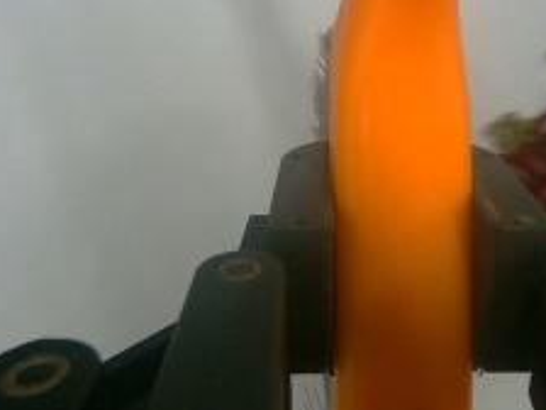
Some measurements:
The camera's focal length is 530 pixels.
Q1. Pixel 130,189 or pixel 437,250, farther from camera?
A1. Pixel 130,189.

Q2. pixel 408,235 further from lens than pixel 198,157
Yes or no?
A2. No.

Q3. Give the depth of pixel 171,296 relative to the camera. (Unit: m)
A3. 0.186 m.

Q4. Give me the range from the camera to pixel 544,103. (Unit: m)
A4. 0.170 m.

Q5. Estimate depth: pixel 381,208. (Unit: m)
A5. 0.074 m.

